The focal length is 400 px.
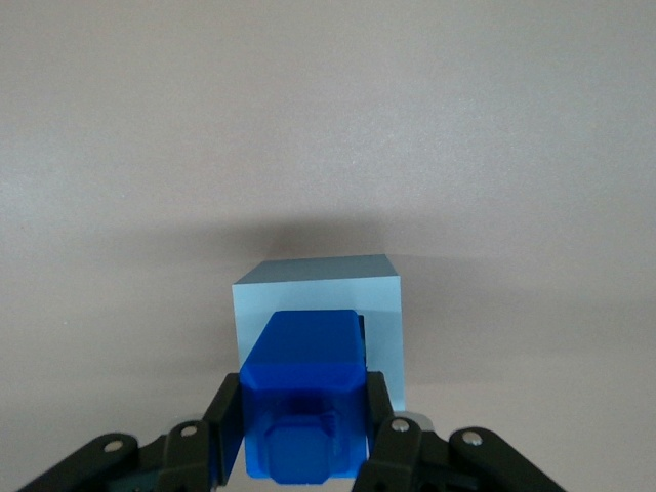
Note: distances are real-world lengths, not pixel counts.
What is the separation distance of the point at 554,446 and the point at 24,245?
42.9 centimetres

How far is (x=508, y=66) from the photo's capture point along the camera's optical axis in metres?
0.26

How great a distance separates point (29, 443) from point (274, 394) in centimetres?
30.1

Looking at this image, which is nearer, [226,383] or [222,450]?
[222,450]

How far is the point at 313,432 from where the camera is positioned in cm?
13.0

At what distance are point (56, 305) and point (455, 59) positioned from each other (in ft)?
1.12

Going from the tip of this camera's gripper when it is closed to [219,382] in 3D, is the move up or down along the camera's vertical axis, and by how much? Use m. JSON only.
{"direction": "down", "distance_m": 0.051}

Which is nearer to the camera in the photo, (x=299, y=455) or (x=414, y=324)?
(x=299, y=455)

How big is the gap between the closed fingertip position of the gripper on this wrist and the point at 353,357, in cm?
2.1

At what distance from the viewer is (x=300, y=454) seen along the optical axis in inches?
5.17

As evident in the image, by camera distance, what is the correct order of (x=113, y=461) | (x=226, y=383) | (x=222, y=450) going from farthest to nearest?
(x=226, y=383) > (x=222, y=450) > (x=113, y=461)

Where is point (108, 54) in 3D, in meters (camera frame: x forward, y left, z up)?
(0.271, 0.156, 0.133)

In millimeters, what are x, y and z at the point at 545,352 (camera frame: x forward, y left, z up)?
(289, -157, -78)

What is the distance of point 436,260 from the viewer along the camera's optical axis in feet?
0.93

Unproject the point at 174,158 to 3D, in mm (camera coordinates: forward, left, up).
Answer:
(280, 112, 63)

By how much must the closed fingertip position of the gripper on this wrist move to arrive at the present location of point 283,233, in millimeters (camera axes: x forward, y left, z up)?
(129, 26, 63)

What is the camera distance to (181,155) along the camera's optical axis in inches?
10.99

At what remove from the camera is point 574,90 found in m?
0.26

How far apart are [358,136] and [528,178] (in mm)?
122

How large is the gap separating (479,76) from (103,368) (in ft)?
1.15

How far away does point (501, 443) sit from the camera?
0.321ft

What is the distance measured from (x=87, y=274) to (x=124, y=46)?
166 millimetres

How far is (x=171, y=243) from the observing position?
0.946ft

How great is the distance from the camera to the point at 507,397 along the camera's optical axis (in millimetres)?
295

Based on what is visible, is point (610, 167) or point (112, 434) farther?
point (610, 167)

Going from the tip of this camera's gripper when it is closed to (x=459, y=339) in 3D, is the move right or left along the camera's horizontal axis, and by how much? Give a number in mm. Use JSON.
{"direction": "right", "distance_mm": 103}

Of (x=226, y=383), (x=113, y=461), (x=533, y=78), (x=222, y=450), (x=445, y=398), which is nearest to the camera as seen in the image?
(x=113, y=461)
